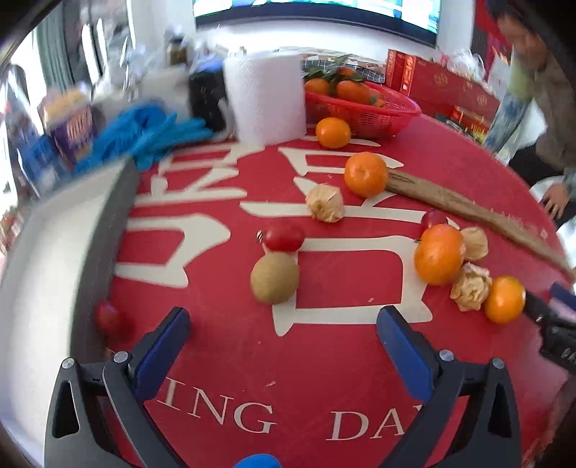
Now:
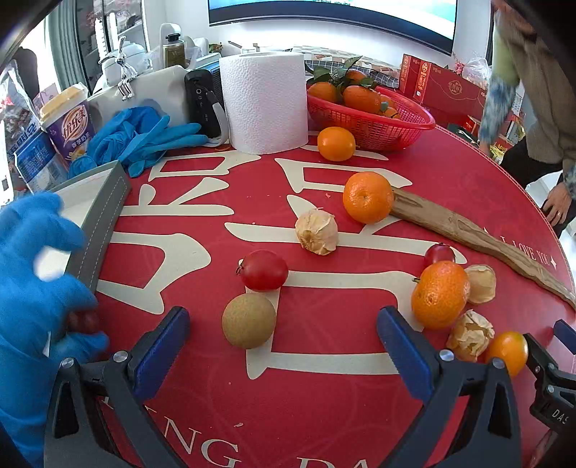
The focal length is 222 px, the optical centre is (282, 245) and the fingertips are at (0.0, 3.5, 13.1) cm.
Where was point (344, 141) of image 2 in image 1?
[340, 130]
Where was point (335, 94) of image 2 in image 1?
[329, 89]
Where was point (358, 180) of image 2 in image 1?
[356, 159]
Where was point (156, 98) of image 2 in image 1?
[162, 98]
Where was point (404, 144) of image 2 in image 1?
[394, 132]
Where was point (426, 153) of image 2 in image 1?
[415, 139]
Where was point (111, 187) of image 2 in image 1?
[123, 181]
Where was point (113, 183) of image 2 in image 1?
[124, 177]
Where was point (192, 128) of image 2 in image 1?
[198, 124]
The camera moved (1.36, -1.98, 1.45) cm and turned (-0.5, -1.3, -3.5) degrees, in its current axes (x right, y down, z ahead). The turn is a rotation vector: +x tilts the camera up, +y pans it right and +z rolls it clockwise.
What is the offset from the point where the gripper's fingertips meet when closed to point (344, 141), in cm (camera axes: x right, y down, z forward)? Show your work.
Match in image 1: (340, 130)
Lens distortion: too large to triangulate
Depth ≈ 17.6 cm
Right of the camera ≈ 5.5 cm
Down from the camera ≈ -9.2 cm
From the fingertips = (right, down, depth) - fingertips = (5.5, -9.2, 17.6) - (0.0, 3.5, 13.1) = (5.5, -12.7, 4.5) cm
Between the fingers? no
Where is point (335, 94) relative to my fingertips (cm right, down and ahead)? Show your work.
Match in image 1: (329, 89)
Lens distortion: too large to triangulate
Depth ≈ 19.5 cm
Right of the camera ≈ 5.8 cm
Down from the camera ≈ -16.3 cm
From the fingertips = (right, down, depth) - fingertips = (5.8, -16.3, 19.5) - (0.0, 3.5, 13.1) = (5.8, -19.8, 6.4) cm
Between the fingers? no
